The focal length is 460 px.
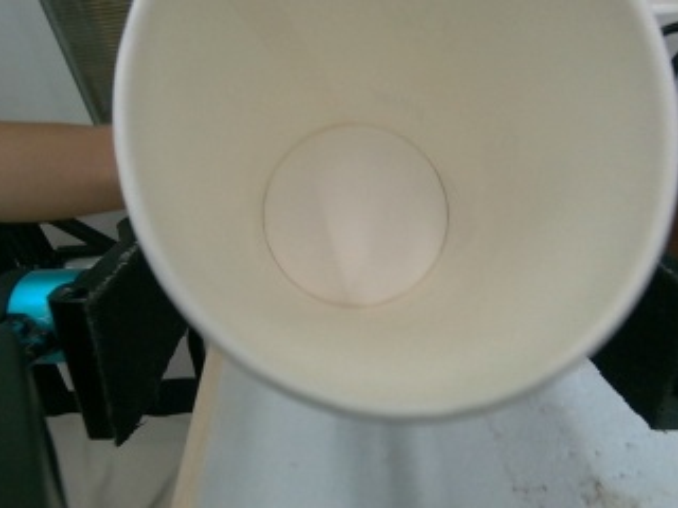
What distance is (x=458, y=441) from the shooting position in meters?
0.211

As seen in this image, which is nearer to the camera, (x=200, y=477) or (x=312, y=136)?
(x=312, y=136)

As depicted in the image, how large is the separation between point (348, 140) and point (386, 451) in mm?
152

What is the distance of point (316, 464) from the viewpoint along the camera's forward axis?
0.687 feet

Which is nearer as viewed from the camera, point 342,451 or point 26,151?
point 342,451

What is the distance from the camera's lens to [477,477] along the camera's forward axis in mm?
196

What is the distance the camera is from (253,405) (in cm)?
24.1

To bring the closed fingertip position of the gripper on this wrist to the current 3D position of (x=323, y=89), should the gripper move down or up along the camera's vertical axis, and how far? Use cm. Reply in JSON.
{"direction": "up", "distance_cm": 5.2}

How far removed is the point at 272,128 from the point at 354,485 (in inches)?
6.27

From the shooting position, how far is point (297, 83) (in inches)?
4.51

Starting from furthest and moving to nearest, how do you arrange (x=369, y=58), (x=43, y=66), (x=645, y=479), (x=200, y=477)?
(x=43, y=66)
(x=200, y=477)
(x=645, y=479)
(x=369, y=58)

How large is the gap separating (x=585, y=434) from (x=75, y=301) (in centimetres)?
21.7

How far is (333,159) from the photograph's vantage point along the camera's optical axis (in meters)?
0.112

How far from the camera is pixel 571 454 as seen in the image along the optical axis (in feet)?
0.655

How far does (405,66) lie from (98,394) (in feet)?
0.289

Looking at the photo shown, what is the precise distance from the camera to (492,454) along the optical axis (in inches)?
8.04

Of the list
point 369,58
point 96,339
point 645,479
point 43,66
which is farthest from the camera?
point 43,66

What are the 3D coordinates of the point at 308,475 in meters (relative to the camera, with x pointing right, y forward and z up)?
(-0.014, 0.206, -0.100)

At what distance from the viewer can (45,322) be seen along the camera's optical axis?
0.245 feet

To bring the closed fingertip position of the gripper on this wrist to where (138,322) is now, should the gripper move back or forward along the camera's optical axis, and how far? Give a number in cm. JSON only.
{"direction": "back", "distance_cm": 3.5}

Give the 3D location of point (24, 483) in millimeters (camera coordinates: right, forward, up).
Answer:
(-31, 45, -23)

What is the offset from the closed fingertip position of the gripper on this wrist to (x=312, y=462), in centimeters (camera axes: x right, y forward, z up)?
(-1.9, 9.8, -8.8)

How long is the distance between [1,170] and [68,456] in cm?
24.3

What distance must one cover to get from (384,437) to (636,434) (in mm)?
111

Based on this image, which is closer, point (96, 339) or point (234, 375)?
point (96, 339)

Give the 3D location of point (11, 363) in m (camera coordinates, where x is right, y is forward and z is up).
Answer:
(-0.042, 0.058, -0.014)

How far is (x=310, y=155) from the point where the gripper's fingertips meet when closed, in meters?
0.036
